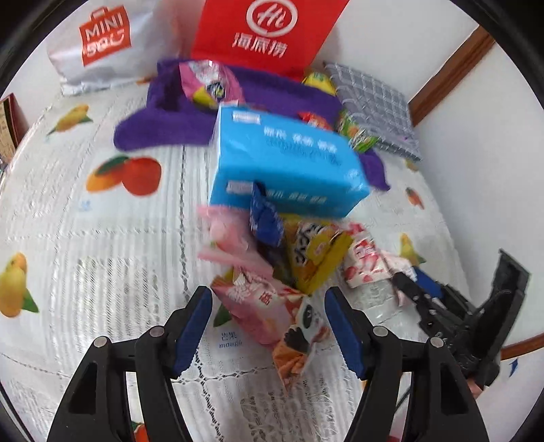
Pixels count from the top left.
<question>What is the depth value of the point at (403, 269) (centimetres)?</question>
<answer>It's about 21.2 centimetres away.</answer>
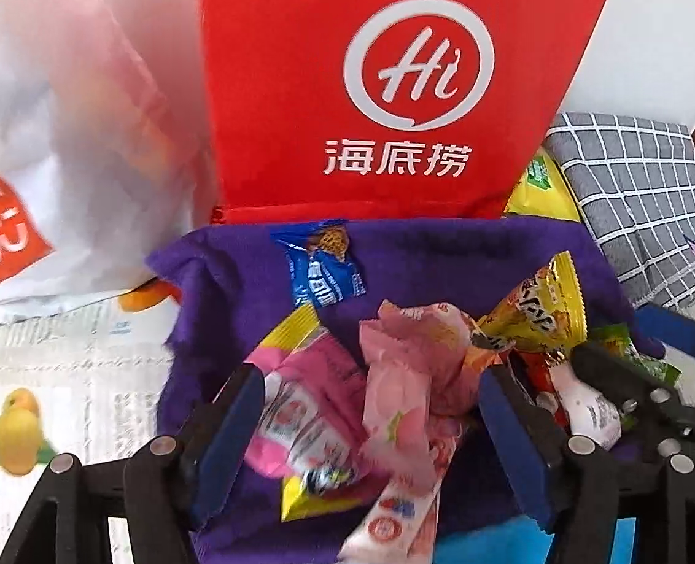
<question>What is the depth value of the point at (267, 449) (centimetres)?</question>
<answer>It's about 14.7 centimetres away.</answer>
